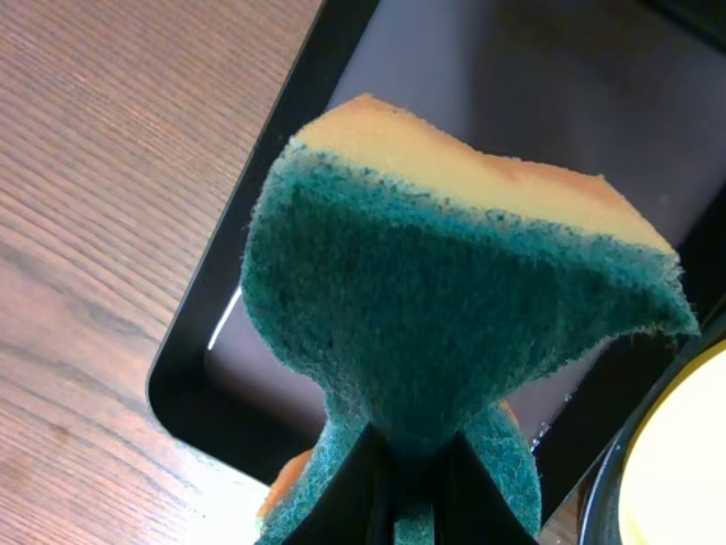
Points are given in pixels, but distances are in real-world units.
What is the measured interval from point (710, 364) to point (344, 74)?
0.699ft

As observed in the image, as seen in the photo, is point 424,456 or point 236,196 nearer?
point 424,456

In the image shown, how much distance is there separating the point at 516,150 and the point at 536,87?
0.028m

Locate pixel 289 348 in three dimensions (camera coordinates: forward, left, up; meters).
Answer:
(0.084, 0.012, -0.013)

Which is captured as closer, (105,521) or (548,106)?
(548,106)

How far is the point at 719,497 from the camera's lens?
23.4 cm

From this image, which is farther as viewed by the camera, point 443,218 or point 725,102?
point 725,102

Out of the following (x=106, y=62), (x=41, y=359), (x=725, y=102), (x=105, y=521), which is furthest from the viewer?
(x=105, y=521)

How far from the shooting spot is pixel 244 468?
0.230 m

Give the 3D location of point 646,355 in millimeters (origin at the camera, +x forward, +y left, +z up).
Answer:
(209, -128, -37)

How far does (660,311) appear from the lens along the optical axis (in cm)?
6.3

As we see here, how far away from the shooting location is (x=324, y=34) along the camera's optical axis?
188mm

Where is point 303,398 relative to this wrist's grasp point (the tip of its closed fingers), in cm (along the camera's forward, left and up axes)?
(16.5, 3.9, -3.2)

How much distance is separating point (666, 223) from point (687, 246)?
0.014 m

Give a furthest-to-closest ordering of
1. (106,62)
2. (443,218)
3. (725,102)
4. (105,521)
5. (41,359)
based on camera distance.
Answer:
1. (105,521)
2. (41,359)
3. (106,62)
4. (725,102)
5. (443,218)

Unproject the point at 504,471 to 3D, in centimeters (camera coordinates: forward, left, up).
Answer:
(9.6, -2.8, -4.0)

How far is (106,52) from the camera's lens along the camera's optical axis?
235 millimetres

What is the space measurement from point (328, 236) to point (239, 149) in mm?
181

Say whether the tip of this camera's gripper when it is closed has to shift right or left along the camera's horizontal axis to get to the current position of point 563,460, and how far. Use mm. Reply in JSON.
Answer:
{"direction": "right", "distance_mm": 86}

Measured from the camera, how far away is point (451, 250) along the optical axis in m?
0.066

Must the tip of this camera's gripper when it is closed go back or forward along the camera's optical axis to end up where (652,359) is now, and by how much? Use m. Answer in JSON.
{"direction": "forward", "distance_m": 0.110}

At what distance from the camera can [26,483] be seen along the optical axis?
30.4 cm

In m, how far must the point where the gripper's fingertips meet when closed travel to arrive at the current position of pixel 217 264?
0.149

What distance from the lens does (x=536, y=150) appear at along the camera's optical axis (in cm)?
21.3

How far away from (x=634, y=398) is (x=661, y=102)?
5.07 inches

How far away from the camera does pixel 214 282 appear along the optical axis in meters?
0.227
